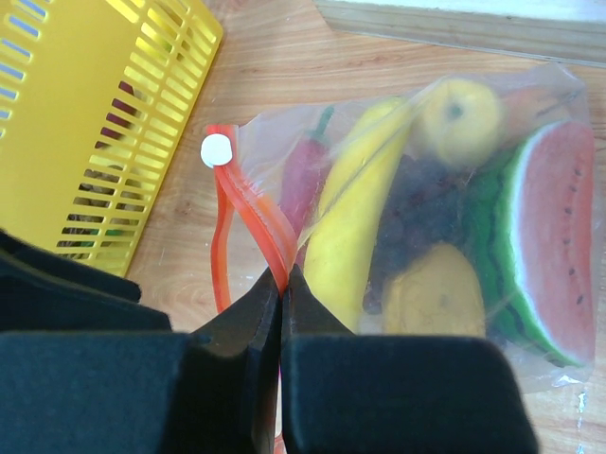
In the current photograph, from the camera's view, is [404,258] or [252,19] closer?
[404,258]

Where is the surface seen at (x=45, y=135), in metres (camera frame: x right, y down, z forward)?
(-0.217, -0.076, 0.310)

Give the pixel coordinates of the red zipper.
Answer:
[248,200]

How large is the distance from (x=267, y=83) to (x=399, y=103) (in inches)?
6.07

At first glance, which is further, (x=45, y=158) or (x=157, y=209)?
(x=157, y=209)

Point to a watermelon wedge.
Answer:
(549, 236)

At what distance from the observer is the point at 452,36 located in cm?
30.7

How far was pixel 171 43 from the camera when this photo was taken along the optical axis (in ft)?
1.23

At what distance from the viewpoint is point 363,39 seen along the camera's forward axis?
1.193 ft

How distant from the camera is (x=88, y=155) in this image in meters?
0.35

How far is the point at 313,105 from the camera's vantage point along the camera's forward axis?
1.244 ft

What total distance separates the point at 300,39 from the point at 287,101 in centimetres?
7.1

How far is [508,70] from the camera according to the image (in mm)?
300

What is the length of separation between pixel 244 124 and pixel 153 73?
4.41 inches

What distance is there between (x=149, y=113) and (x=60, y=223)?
0.14 m

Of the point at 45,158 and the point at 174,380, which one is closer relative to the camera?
the point at 174,380

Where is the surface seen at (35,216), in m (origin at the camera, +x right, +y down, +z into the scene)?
(-0.242, -0.008, 0.333)

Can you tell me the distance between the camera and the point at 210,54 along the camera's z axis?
431mm

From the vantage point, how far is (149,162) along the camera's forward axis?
43.9 centimetres

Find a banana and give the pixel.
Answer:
(349, 227)
